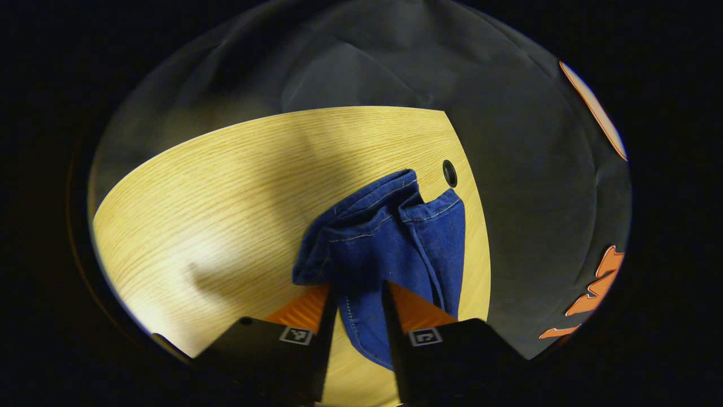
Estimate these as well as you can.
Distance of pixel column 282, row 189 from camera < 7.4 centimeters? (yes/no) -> No.
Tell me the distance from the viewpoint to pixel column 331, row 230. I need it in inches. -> Depth: 5.3 inches.
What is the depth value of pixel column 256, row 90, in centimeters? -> 45.7 centimeters from the camera.
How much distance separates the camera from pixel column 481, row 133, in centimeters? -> 33.8 centimeters or so.
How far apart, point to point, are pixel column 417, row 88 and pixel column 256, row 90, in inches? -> The distance is about 22.5 inches.
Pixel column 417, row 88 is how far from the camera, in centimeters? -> Somewhere near 37.4 centimeters.
